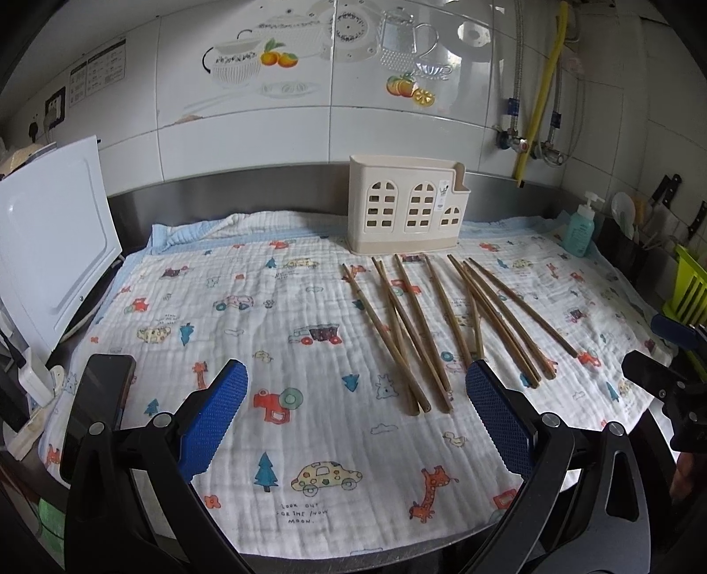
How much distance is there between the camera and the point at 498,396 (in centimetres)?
8.2

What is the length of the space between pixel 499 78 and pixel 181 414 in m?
0.695

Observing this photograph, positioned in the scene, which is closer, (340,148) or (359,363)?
(359,363)

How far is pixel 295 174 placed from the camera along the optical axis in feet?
1.460

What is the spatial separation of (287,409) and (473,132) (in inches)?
23.26

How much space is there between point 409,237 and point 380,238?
1.86 inches

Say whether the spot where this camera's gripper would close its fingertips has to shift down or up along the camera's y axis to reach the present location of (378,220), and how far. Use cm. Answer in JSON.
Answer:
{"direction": "up", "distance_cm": 12.9}

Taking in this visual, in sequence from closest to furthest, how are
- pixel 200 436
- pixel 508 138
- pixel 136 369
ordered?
pixel 200 436 < pixel 136 369 < pixel 508 138

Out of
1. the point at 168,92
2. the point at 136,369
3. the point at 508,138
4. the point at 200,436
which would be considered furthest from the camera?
the point at 508,138

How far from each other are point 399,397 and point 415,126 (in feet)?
1.549

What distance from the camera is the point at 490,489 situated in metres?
0.147

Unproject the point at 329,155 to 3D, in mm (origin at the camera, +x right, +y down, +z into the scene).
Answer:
(-50, -239, 461)

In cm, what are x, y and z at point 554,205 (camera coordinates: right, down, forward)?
(56.5, -22.7, 60.2)

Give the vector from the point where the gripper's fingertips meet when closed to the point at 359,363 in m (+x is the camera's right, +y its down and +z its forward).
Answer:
(0.003, 0.040, 0.123)

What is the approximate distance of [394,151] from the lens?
47.9cm

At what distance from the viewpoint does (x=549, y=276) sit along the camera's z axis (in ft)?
1.302

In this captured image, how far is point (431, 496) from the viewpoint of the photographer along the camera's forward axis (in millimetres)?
149

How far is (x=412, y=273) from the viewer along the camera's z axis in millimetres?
381

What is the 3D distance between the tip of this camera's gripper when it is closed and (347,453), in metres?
0.106

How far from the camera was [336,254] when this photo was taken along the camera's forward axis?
1.348 ft

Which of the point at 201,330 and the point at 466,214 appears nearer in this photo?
the point at 201,330

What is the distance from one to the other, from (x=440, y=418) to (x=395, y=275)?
213mm

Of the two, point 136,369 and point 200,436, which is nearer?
point 200,436

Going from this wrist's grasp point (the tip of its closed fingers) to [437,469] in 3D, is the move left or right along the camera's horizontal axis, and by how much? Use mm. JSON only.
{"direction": "right", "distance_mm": 62}

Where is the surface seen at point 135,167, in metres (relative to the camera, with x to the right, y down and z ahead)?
(-0.434, -0.231, 0.364)

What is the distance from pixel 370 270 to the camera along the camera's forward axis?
0.380 metres

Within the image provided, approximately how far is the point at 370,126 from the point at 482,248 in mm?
307
